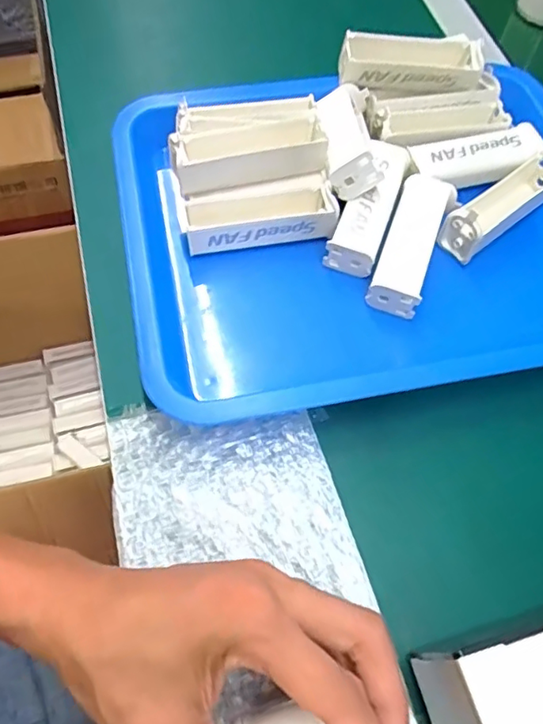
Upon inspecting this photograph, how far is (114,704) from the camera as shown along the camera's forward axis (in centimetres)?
21.3

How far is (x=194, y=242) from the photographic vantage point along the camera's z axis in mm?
371

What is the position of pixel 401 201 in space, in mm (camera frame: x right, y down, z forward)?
(91, -112, 397)

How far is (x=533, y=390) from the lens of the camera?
36.0cm

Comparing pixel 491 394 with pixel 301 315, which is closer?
pixel 491 394

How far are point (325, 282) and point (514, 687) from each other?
10.34 inches

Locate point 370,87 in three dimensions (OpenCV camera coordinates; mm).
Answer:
(75, -209, 433)

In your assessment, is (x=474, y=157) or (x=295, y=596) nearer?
(x=295, y=596)

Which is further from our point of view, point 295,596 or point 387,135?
point 387,135

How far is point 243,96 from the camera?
0.43 m

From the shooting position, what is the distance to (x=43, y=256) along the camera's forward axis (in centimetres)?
84.1

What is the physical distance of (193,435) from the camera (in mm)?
329

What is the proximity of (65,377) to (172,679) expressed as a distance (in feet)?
2.86

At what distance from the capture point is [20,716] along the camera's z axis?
1.257 ft

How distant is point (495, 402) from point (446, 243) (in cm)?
12.0

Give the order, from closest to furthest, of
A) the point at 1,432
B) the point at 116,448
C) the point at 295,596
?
the point at 295,596 < the point at 116,448 < the point at 1,432

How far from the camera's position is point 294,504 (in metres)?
0.32

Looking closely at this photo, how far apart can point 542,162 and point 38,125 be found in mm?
662

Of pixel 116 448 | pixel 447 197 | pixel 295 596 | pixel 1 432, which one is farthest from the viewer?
pixel 1 432

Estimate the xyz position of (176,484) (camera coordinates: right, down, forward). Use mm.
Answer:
(-52, 68, 315)

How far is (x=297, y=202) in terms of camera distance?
387mm

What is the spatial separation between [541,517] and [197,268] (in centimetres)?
27.2

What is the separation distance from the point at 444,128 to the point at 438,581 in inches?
12.66
